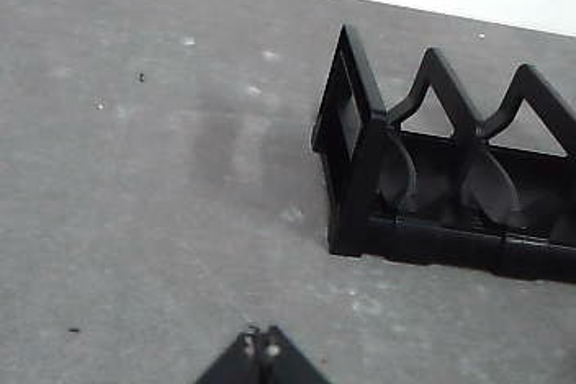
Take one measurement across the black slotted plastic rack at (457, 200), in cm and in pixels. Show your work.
Actual size ≈ 9.9 cm
Opposite edges: (534, 278), (559, 96)
Apparent size = √((559 − 534)² + (278 − 96)²) = 184 px
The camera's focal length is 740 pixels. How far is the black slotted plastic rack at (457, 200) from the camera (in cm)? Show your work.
Distance from the camera = focal length × actual size / apparent size = 740 × 9.9 / 184 = 39.8 cm
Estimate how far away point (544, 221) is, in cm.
40.3
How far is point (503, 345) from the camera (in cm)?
33.6
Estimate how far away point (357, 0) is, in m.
0.735
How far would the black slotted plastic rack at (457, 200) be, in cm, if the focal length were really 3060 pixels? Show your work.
Distance from the camera = focal length × actual size / apparent size = 3060 × 9.9 / 184 = 164.6 cm
